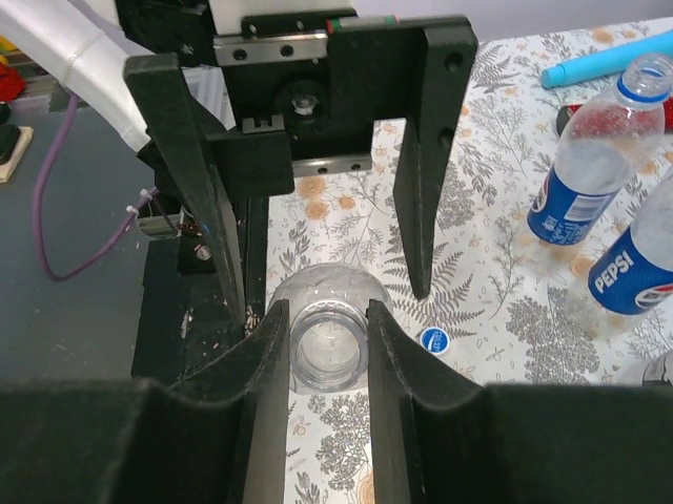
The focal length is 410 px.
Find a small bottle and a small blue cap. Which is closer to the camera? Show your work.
Small bottle: pixel (596, 162), depth: about 30.0 cm
Small blue cap: pixel (435, 341), depth: about 40.2 cm
Comparison: 30.0 < 40.2
Closer to the camera: small bottle
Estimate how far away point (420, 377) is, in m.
0.08
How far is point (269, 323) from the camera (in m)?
0.12
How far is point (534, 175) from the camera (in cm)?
50.7
